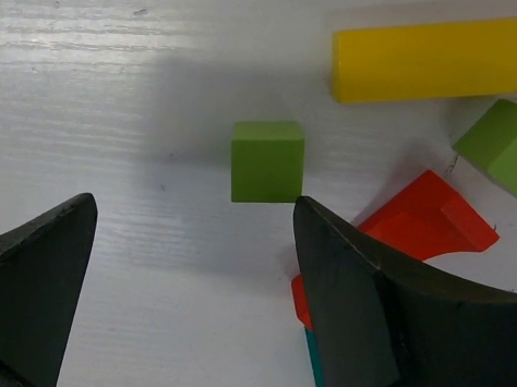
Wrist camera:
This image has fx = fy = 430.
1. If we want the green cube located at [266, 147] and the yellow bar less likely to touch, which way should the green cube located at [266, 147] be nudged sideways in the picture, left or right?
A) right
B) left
B
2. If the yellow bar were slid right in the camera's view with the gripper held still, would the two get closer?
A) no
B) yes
A
